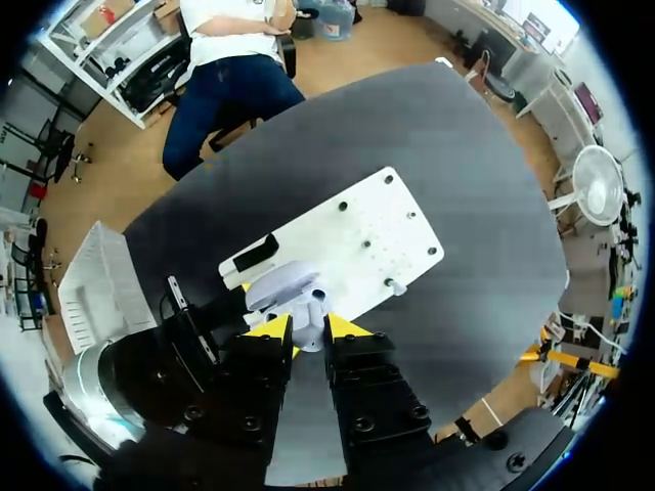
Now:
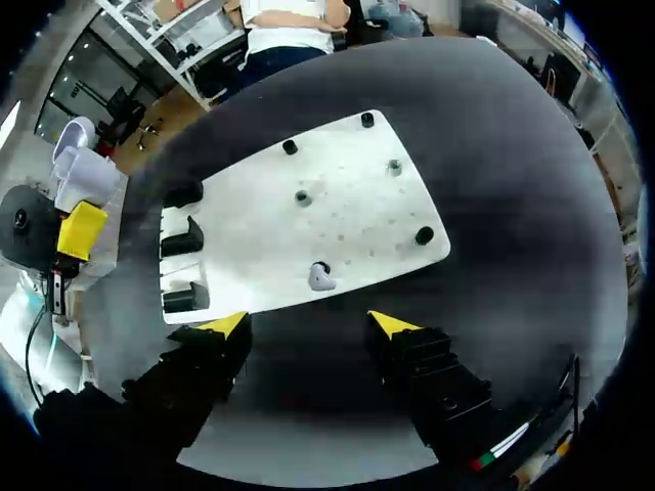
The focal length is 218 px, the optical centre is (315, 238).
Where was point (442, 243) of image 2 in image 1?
[440, 252]
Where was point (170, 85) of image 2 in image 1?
[93, 105]
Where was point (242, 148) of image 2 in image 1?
[290, 203]
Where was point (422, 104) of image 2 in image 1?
[414, 156]
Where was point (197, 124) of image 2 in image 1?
[209, 172]
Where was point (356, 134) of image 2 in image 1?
[383, 190]
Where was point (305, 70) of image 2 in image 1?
[313, 115]
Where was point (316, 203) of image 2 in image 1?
[373, 244]
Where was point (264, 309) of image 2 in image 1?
[360, 314]
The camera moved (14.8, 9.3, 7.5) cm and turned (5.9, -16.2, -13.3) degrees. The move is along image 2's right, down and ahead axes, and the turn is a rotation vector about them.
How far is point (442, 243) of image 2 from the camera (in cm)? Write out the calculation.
In image 1: (440, 252)
Lens distortion: too large to triangulate
Depth ≈ 14.2 cm
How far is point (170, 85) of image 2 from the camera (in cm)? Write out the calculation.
In image 1: (93, 105)
Lens distortion: too large to triangulate
Depth ≈ 217.2 cm
